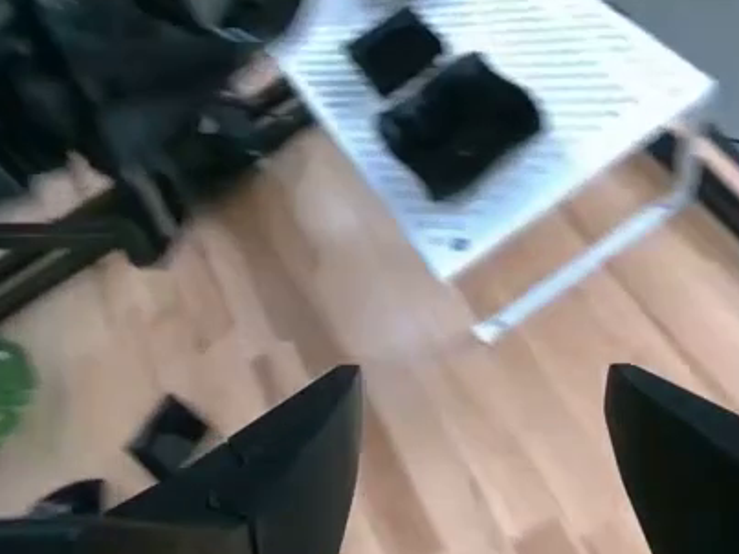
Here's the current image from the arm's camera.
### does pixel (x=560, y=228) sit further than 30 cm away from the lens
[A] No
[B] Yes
B

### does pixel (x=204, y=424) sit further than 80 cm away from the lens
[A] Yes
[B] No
B

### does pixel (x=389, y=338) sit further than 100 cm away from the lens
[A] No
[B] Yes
A

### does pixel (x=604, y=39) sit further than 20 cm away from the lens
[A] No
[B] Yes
B

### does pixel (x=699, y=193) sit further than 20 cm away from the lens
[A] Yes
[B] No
A

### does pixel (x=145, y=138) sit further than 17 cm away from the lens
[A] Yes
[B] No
A

